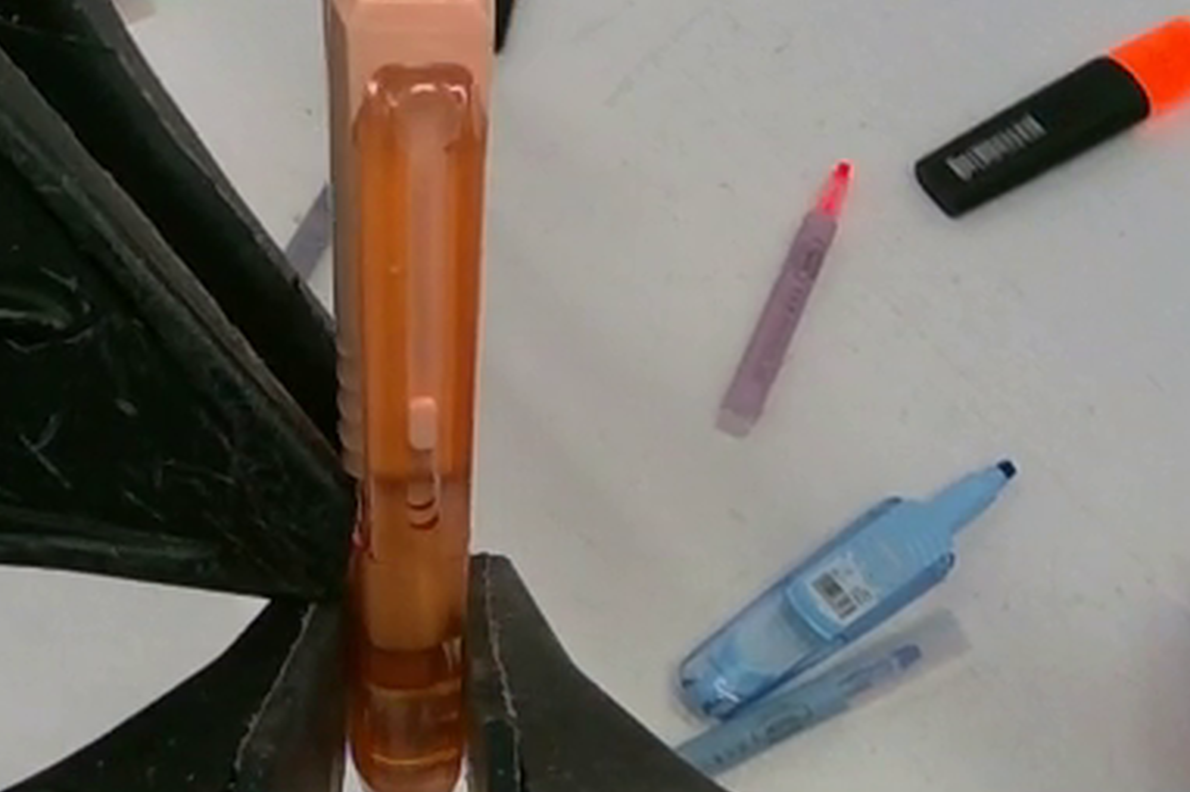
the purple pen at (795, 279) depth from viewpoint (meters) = 0.38
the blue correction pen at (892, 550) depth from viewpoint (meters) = 0.34
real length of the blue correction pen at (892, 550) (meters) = 0.12
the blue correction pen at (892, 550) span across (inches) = 1
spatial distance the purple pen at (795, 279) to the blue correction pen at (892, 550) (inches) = 4
